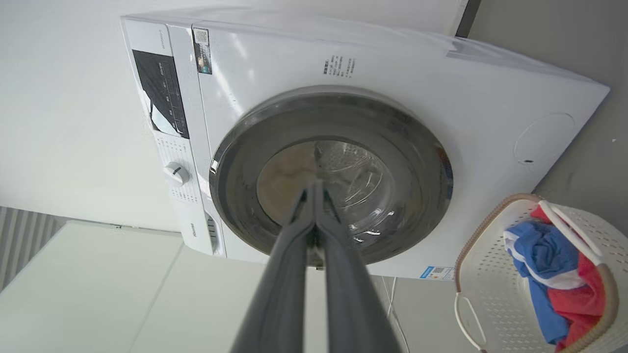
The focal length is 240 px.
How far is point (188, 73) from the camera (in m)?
0.396
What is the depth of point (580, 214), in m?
0.366
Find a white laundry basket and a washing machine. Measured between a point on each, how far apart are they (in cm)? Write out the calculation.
White laundry basket: at (491, 286), depth ≈ 54.5 cm
Washing machine: at (265, 136), depth ≈ 40.9 cm
Gap across the image ≈ 59.1 cm
Depth gap = 54.5 - 40.9 = 13.6 cm
Total distance = √(gap across the image² + depth gap²) = √(59.1² + 13.6²) = 60.6 cm
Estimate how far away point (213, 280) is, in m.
1.278
